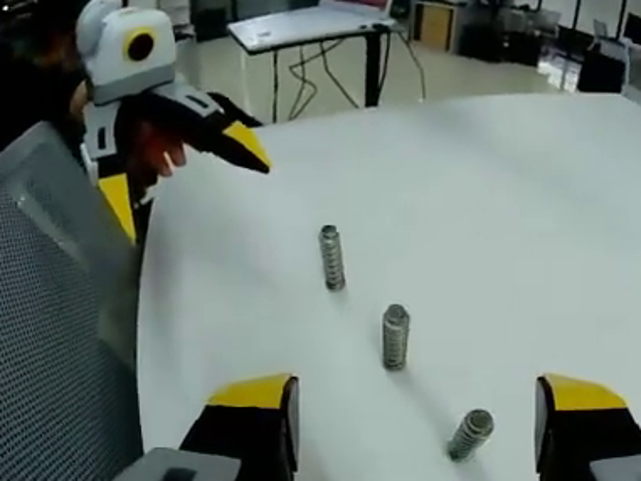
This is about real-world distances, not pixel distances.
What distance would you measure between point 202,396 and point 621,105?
1.105 metres

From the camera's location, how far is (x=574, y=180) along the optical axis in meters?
0.385

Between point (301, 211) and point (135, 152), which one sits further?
point (301, 211)

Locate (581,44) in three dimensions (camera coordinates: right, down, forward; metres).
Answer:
(3.294, -2.663, 3.253)

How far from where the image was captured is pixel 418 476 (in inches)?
6.56

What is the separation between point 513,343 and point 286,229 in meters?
0.236

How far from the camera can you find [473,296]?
0.868ft

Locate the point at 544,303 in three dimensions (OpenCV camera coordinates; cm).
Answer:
(17.9, 5.4, 24.6)

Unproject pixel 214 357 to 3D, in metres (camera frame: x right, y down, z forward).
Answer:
(-0.083, 0.086, 0.251)

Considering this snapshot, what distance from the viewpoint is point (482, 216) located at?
34.5cm

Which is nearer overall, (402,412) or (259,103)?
(402,412)

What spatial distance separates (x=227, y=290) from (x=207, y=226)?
0.105 m

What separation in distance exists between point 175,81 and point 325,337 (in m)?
0.247

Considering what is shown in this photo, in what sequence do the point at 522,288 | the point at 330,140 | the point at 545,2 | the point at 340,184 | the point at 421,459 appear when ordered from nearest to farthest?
the point at 421,459, the point at 522,288, the point at 340,184, the point at 330,140, the point at 545,2

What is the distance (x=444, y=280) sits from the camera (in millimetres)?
283

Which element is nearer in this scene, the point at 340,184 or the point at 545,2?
the point at 340,184

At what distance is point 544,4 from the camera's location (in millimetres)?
3620

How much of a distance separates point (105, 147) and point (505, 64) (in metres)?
5.021

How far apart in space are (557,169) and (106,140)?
523 millimetres

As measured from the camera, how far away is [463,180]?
401 millimetres

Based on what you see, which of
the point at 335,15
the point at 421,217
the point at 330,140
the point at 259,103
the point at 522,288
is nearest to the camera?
the point at 522,288

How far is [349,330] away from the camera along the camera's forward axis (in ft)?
0.846

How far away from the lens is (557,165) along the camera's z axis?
41.7 cm
